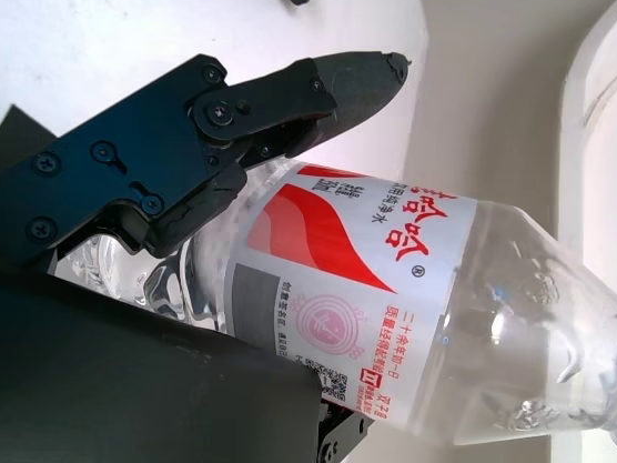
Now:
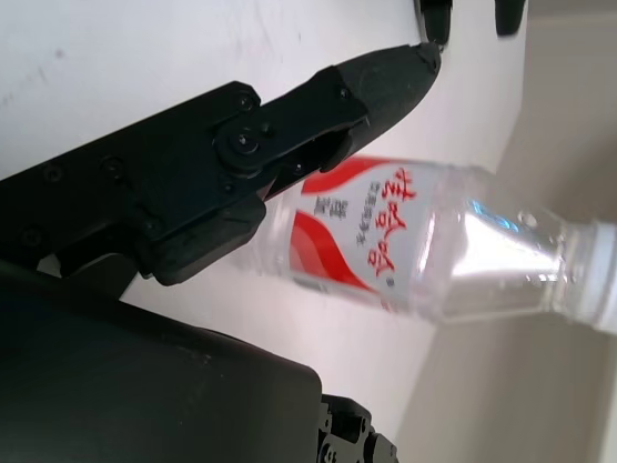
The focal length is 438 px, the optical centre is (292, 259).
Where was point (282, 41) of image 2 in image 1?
[119, 7]
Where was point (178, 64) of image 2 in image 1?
[7, 39]
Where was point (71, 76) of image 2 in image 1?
out of view
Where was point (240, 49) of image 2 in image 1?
[73, 19]
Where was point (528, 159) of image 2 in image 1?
[446, 96]
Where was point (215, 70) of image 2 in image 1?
[51, 41]
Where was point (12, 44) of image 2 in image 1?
out of view
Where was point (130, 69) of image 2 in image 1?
out of view
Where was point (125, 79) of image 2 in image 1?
out of view
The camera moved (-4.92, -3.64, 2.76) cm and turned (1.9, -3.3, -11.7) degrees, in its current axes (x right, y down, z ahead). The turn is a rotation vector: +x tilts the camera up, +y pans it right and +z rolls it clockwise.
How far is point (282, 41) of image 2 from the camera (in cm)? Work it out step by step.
In image 1: (119, 7)
Lens distortion: small
Without the rotation = (119, 7) rotated by (-1.9, 3.3, 11.7) degrees = (201, 4)
Parallax in x = 201 - 282 = -81 px
Pixels from centre = 201 - 292 = -91 px
Depth = (focal length · move right - pixels from centre · move ahead) / parallax = (438 · (-4.92) - (-91) · 2.76) / (-81) = (-2154.96 - (-251.16)) / (-81) = -1903.8 / (-81) = 23.5 cm
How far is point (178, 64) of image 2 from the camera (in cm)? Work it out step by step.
In image 1: (7, 39)
Lens distortion: small
Without the rotation = (7, 39) rotated by (-1.9, 3.3, 11.7) degrees = (92, 16)
Parallax in x = 92 - 178 = -86 px
Pixels from centre = 92 - 292 = -200 px
Depth = (focal length · move right - pixels from centre · move ahead) / parallax = (438 · (-4.92) - (-200) · 2.76) / (-86) = (-2154.96 - (-552)) / (-86) = -1602.96 / (-86) = 18.6 cm
